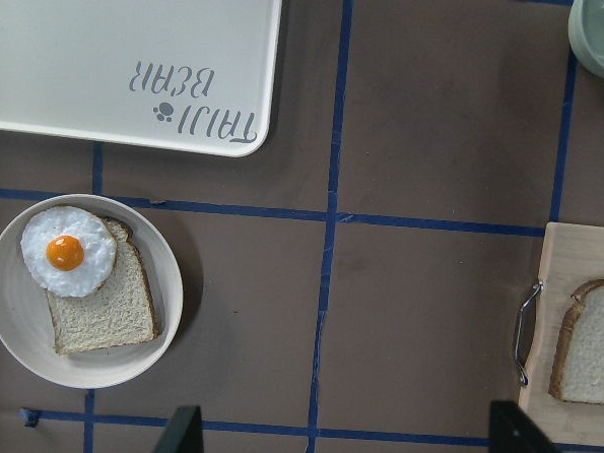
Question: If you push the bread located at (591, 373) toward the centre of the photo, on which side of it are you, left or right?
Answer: right

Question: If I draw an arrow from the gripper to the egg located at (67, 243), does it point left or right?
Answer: left

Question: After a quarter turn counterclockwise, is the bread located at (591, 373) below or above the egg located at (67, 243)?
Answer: above

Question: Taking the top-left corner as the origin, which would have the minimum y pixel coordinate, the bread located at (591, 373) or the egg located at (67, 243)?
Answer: the egg

